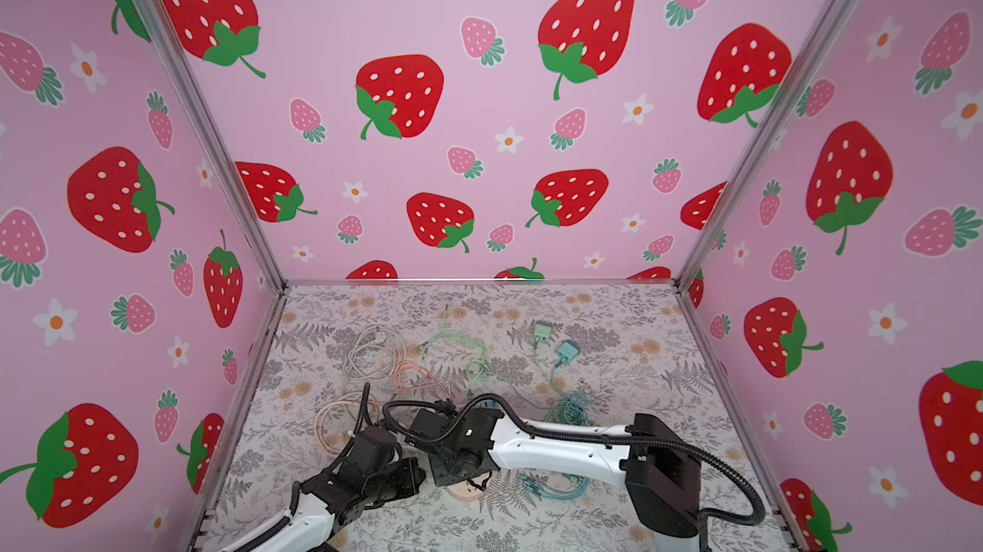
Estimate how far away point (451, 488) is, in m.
0.847
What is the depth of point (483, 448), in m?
0.568
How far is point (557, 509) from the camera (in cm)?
84.3
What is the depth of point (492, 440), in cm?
57.1
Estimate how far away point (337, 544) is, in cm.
80.7
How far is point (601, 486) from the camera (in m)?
0.874
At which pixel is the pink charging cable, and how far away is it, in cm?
(397, 375), 101.8 cm
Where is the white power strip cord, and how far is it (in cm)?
(375, 352), 109.2 cm
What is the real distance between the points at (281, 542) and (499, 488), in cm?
46.6
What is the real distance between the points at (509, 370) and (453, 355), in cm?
14.8
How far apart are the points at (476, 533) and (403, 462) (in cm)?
20.8
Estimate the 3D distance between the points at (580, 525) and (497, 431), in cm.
39.1
